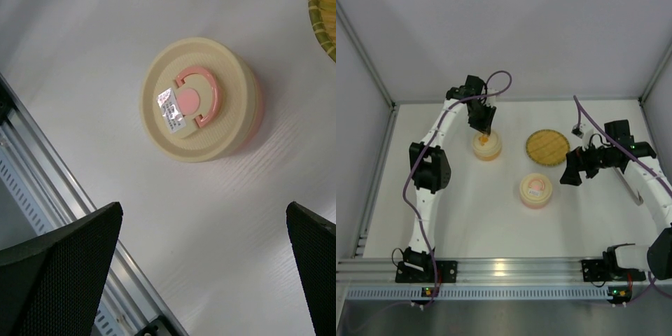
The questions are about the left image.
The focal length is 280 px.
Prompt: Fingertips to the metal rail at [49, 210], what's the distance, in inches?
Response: approximately 15.2 in

